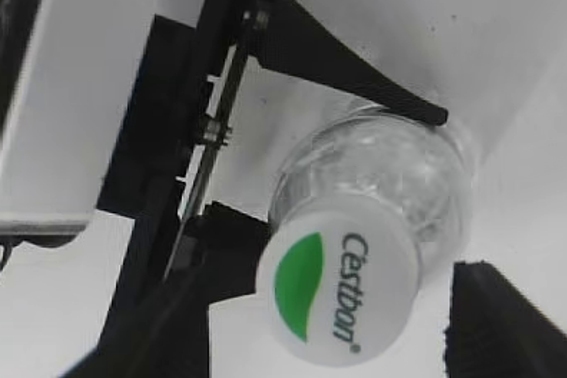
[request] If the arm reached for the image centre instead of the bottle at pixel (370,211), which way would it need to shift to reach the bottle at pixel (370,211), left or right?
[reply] right
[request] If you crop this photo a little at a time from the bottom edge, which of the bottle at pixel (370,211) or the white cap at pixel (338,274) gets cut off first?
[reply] the white cap
